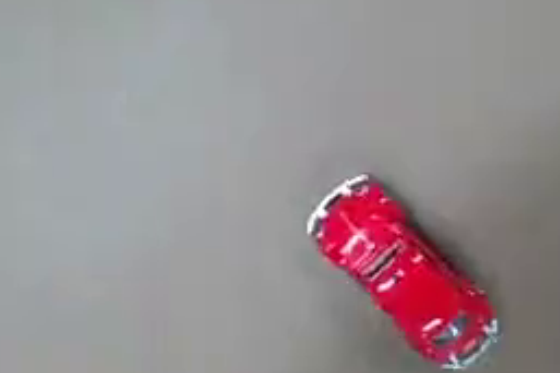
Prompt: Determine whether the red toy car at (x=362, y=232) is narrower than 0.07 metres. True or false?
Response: True

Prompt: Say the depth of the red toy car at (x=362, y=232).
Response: 16.9 inches

